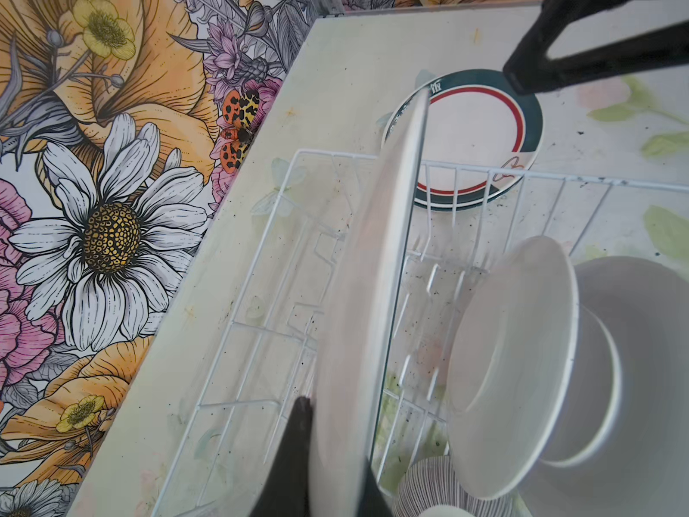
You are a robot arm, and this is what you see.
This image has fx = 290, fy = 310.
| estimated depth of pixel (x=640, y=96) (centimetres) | 32.7 |
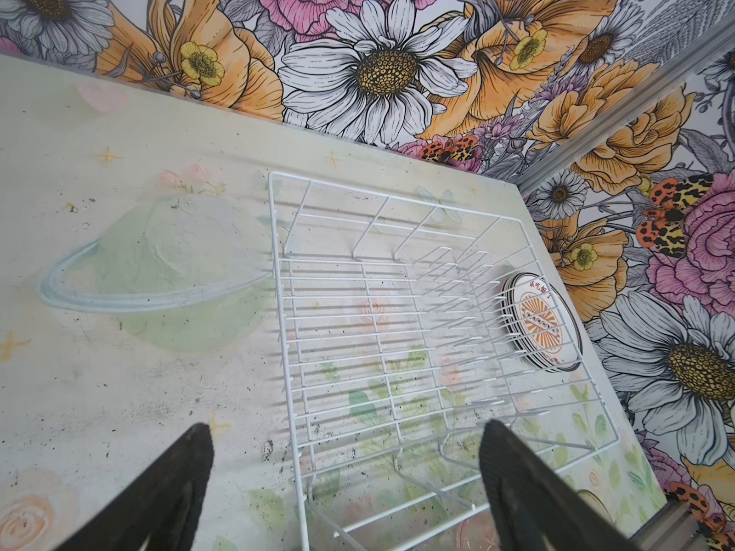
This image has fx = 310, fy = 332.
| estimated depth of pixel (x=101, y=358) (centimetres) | 27.9 |
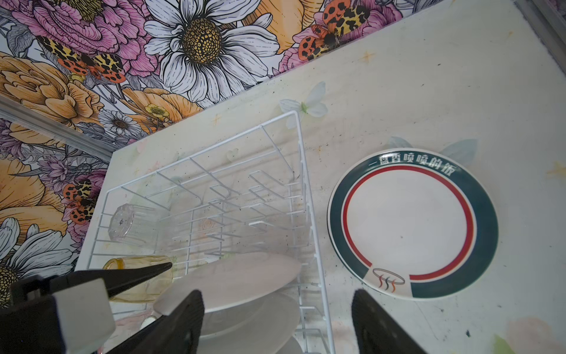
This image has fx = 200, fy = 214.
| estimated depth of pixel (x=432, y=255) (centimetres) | 23.2 |
